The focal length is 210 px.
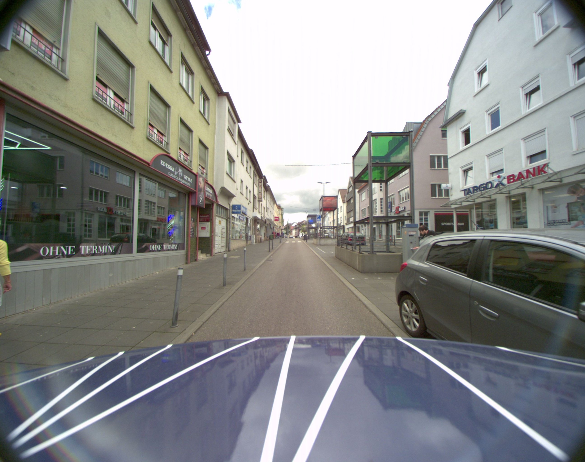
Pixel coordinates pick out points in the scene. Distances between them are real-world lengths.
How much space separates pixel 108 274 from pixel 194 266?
411 centimetres

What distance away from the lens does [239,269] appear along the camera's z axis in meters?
8.98

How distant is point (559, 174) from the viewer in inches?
373

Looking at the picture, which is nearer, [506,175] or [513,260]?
[513,260]

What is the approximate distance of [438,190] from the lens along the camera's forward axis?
2113cm

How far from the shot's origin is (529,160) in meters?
10.9

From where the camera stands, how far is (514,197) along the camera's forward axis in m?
11.7

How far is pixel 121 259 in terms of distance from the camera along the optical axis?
5.58 m

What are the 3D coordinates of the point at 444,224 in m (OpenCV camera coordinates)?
(15.47, -0.87, 21.06)

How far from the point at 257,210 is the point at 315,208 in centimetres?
3091

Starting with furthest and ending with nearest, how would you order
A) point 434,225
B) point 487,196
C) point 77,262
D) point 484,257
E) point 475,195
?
point 434,225 → point 475,195 → point 487,196 → point 77,262 → point 484,257

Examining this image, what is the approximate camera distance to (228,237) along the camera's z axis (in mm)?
14512

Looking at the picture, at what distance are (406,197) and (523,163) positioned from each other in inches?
576

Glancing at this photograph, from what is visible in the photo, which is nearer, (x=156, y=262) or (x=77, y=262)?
(x=77, y=262)

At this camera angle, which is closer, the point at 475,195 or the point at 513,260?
the point at 513,260

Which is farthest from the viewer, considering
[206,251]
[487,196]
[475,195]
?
[475,195]

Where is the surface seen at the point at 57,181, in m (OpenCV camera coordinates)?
(-7.75, -1.70, 6.74)

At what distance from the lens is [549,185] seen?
992 centimetres

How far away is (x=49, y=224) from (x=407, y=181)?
27.5m

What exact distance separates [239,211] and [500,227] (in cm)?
1661

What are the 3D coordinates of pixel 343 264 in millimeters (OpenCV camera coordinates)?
(2371, 1467, 9689)

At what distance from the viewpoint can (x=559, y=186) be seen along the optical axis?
31.3ft

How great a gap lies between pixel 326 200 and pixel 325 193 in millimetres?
4862
